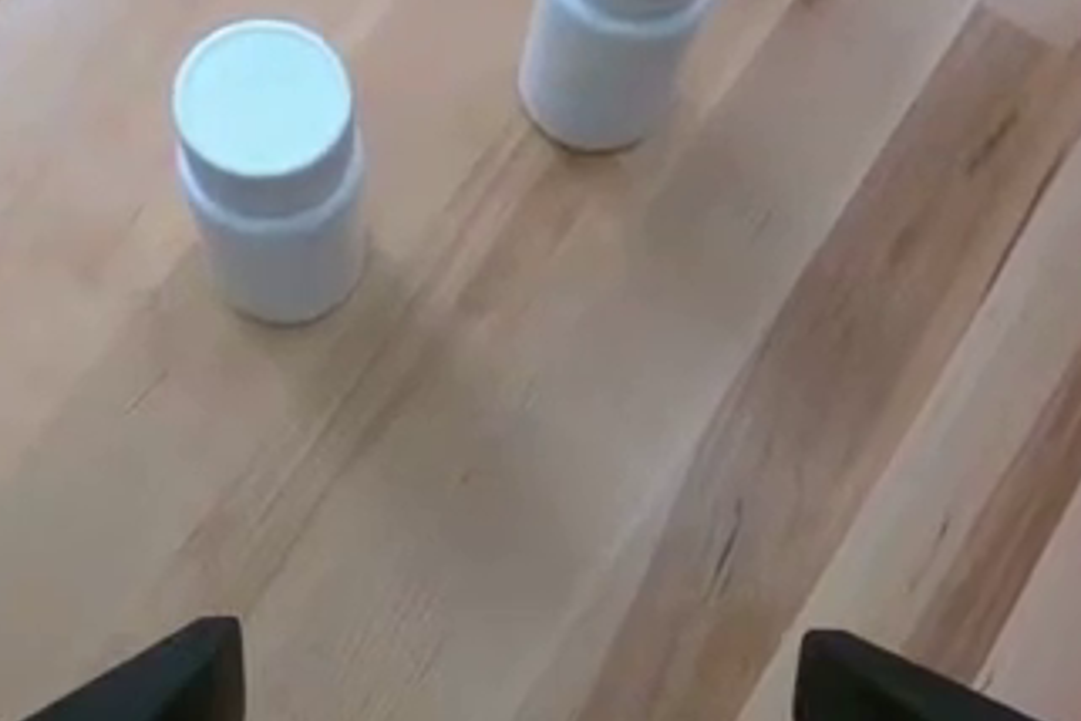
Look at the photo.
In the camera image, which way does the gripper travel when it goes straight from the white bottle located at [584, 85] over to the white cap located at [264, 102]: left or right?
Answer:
left
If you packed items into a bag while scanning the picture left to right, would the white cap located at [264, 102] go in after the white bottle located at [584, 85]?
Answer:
no
